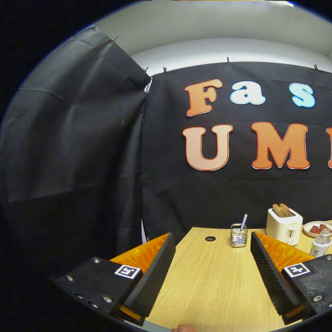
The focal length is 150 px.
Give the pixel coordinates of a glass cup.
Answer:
[238,235]

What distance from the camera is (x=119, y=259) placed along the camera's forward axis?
9.4cm

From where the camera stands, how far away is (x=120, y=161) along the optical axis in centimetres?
84.8

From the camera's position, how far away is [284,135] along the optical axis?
64.2 cm

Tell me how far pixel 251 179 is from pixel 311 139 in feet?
1.594

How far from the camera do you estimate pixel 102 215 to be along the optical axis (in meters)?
0.681

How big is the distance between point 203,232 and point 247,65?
1.368m

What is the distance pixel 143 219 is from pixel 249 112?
101.5 cm

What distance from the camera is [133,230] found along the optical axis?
2.716ft

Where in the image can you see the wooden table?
(209, 286)

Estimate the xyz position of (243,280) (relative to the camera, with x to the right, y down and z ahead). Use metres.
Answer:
(0.199, 0.412, 0.291)

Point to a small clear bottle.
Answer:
(320, 244)

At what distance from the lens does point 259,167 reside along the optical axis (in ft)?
2.273

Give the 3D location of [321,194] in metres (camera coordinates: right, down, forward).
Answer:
(0.878, 0.190, 0.510)

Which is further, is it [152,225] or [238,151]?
[152,225]

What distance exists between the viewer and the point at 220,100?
841 millimetres

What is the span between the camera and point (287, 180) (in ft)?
2.034

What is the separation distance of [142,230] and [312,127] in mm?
1335

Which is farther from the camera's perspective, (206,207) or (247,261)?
(206,207)

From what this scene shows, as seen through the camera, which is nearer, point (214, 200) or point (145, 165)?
point (214, 200)

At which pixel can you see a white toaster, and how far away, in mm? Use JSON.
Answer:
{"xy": [284, 225], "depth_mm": 400}
